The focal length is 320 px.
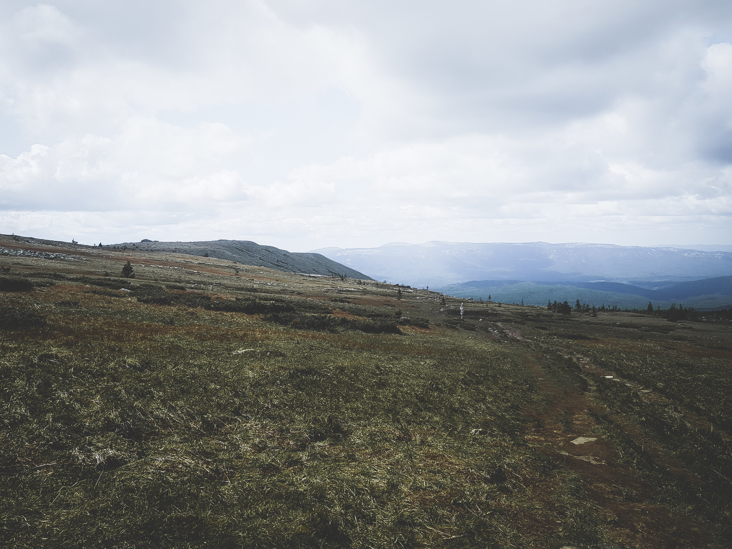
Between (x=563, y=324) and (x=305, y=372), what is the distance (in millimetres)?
63096

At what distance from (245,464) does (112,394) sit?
578 cm

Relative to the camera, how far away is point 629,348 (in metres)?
37.5

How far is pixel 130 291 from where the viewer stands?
3612 cm

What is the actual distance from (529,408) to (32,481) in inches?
739

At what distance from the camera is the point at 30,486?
256 inches

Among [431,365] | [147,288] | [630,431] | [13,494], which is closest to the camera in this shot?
[13,494]

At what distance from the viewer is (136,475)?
7.45 metres

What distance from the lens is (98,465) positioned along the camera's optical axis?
761 centimetres

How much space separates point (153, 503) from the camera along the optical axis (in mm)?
6680

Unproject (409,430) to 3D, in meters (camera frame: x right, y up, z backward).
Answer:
(1.67, -6.00, -12.30)

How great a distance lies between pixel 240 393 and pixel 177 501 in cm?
614

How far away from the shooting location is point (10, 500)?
6008 mm

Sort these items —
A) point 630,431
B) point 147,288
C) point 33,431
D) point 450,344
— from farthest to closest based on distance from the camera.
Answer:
point 147,288, point 450,344, point 630,431, point 33,431

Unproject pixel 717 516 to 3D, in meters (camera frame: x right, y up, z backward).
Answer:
(9.08, -6.26, -8.26)

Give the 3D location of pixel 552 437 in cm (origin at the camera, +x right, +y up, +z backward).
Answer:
(770, -674, -1323)

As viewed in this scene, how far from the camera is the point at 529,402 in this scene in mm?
17688

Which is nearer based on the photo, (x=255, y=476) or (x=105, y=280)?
(x=255, y=476)

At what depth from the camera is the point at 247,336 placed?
2298 cm

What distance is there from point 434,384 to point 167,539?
47.5 ft

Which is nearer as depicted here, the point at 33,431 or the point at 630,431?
the point at 33,431

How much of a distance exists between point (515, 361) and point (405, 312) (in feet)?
112
